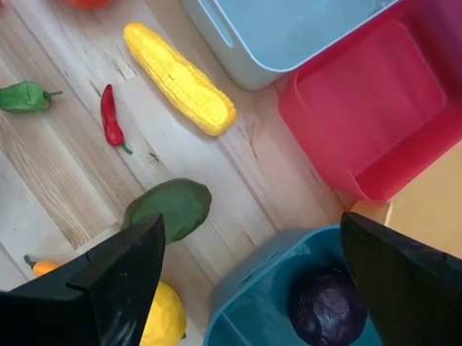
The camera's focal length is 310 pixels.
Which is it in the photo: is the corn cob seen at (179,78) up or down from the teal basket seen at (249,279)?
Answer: up
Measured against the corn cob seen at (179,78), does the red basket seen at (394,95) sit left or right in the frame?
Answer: right
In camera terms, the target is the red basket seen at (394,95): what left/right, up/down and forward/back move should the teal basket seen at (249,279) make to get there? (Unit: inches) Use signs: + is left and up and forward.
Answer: (-6.2, 6.2, 3.7)
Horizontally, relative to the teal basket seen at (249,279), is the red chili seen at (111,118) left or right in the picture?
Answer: left
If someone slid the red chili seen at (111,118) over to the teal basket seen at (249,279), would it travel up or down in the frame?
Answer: down
